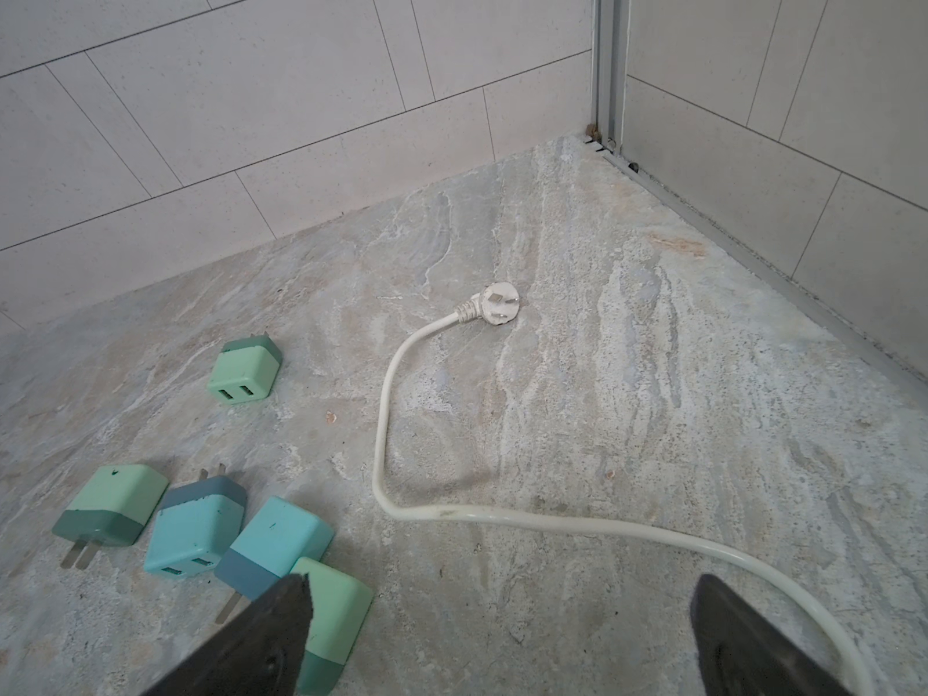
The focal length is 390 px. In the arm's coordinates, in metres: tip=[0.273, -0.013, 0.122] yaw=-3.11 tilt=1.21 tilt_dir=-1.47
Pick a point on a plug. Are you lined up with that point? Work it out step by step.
Plug: at (499, 303)
Going straight down, the gripper lands at: (538, 671)
Error right in the image ≈ -0.008 m
Error up in the image ≈ 0.219 m
Image right, in the arm's axes = (cos(yaw), sin(yaw)) = (cos(-3.11), sin(-3.11)) = (-1.000, -0.032)
Image up, in the arm's axes = (-sin(yaw), cos(yaw)) = (0.032, -1.000)
Move = error right × image right + error up × image up = -0.008 × (-1.000, -0.032) + 0.219 × (0.032, -1.000) = (0.015, -0.219) m
Goal = tip + move = (0.273, -0.013) + (0.015, -0.219) = (0.288, -0.232) m
Distance to move = √(0.015² + (-0.219)²) = 0.220 m
Lined up (within 0.02 m)? 0.220 ≥ 0.02, so no
